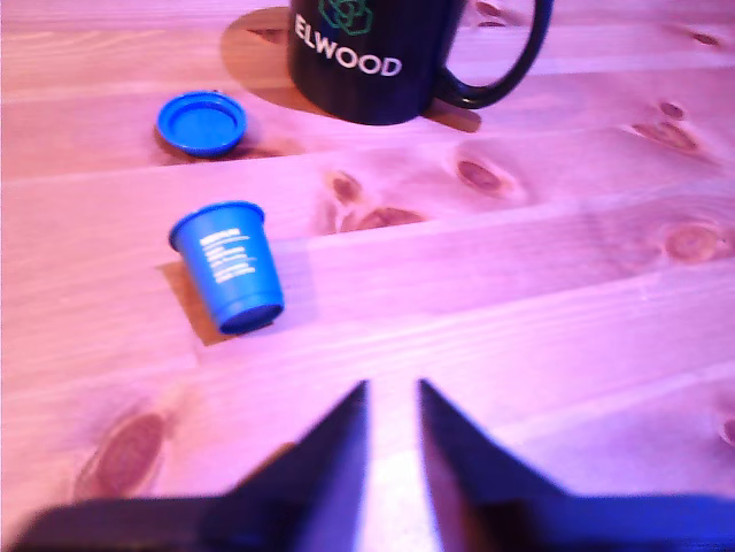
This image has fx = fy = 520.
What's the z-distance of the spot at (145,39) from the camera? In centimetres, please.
About 25.9 centimetres.
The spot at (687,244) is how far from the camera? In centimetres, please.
About 25.2 centimetres.
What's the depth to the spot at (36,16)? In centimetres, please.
About 25.4 centimetres.
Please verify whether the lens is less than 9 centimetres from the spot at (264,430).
No.
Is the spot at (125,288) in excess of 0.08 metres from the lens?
Yes.
